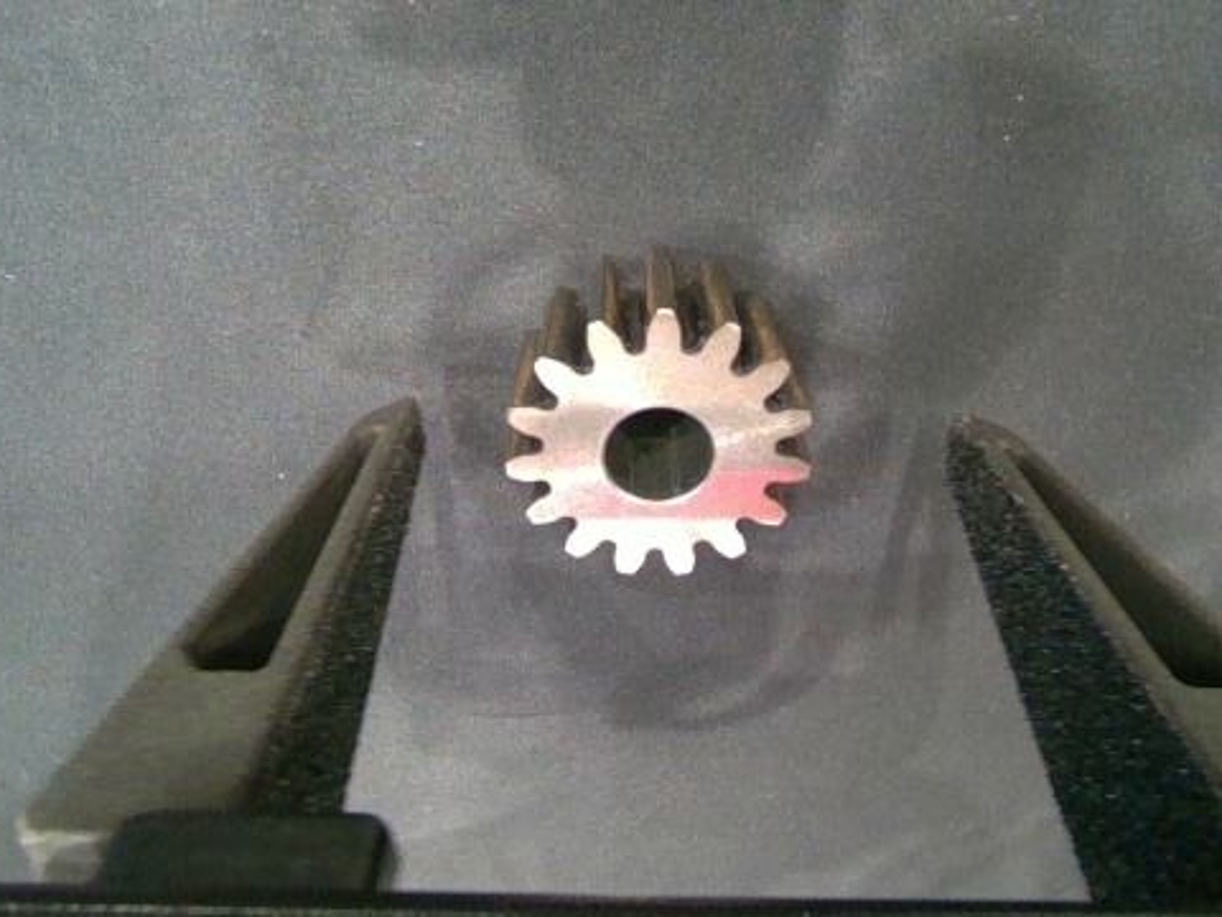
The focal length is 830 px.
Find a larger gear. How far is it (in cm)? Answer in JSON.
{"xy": [625, 378], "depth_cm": 10.9}
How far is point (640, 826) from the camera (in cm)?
20.0
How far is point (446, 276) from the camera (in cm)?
12.6
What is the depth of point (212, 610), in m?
0.083
